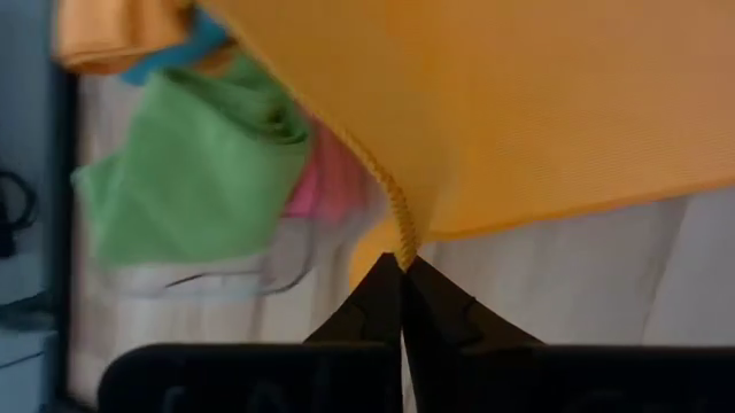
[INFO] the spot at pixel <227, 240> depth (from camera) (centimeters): 21
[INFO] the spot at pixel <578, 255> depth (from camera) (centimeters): 24
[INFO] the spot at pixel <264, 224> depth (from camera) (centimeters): 21
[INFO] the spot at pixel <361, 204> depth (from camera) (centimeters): 28
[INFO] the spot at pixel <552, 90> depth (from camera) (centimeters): 23
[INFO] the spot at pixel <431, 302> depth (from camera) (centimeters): 7
